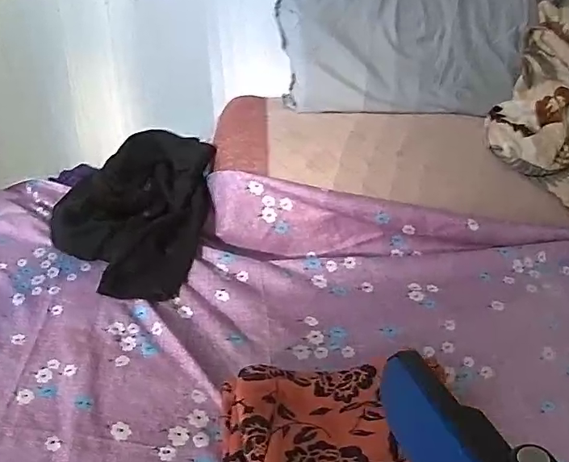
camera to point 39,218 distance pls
From the lens, point 39,218 is about 867 millimeters away.

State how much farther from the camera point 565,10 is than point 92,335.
Point 565,10 is more remote from the camera than point 92,335 by 256 millimeters.

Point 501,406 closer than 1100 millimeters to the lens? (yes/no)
yes

